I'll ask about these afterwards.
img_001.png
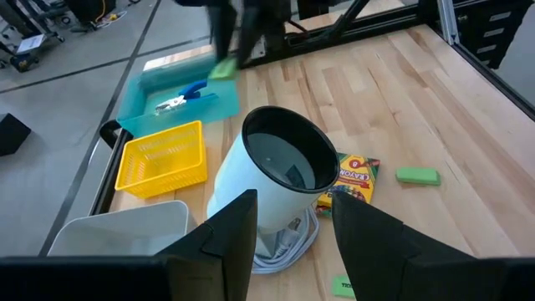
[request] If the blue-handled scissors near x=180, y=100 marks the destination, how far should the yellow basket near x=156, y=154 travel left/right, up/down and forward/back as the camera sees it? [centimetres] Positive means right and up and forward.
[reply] [2.5, 13.5, 8.2]
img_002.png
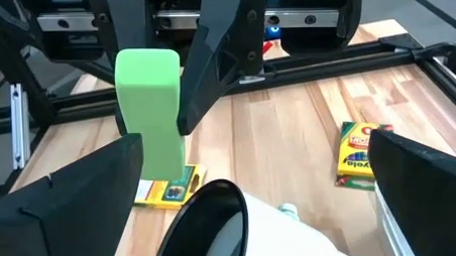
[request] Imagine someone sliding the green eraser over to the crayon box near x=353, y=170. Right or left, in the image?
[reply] right
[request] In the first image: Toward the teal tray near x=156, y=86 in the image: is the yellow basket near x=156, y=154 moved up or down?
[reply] up
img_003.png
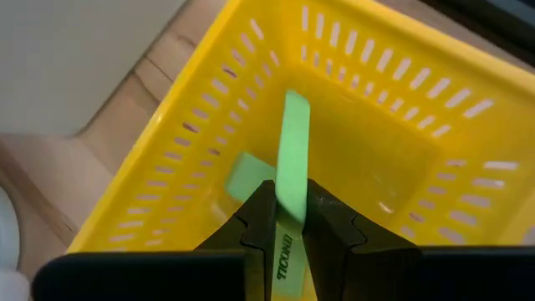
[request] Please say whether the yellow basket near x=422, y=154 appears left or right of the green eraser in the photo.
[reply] right
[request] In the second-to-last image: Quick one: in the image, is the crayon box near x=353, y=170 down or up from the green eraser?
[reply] down
